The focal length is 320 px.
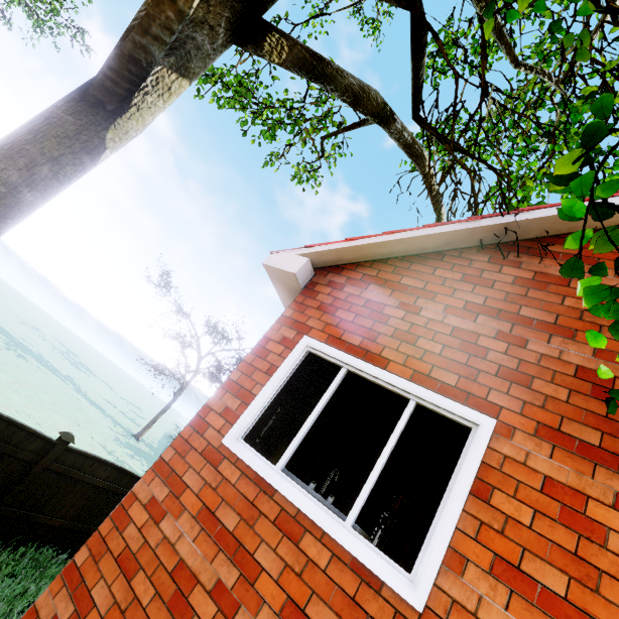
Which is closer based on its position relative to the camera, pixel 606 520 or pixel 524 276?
pixel 606 520

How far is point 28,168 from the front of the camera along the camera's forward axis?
103 inches

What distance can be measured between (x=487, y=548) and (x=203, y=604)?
2036 mm

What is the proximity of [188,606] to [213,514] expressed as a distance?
0.58 m

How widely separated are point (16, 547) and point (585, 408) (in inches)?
413

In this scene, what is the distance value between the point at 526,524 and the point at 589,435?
0.82m

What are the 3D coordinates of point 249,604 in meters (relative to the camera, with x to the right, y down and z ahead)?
(-0.42, 2.08, 2.28)

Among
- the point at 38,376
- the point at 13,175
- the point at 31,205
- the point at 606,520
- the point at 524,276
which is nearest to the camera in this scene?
the point at 606,520

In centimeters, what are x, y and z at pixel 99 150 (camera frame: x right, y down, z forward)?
(-193, -146, 294)

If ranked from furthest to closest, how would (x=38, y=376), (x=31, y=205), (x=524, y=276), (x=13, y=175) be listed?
(x=38, y=376), (x=524, y=276), (x=31, y=205), (x=13, y=175)

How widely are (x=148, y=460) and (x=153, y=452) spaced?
170 inches

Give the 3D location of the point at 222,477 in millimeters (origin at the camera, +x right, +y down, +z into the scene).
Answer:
(-790, 1522, 2931)

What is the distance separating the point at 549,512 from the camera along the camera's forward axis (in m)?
2.16

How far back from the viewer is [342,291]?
4044mm

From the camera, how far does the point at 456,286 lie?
3.59 meters

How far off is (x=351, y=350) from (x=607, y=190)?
7.65 feet

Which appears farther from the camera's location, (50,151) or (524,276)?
(524,276)

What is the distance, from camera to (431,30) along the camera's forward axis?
136 inches

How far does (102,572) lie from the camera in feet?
8.82

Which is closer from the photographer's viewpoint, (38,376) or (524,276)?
(524,276)

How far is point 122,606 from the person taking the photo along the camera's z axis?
2.49 meters

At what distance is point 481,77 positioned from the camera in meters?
3.80

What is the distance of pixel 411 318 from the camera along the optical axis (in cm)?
349
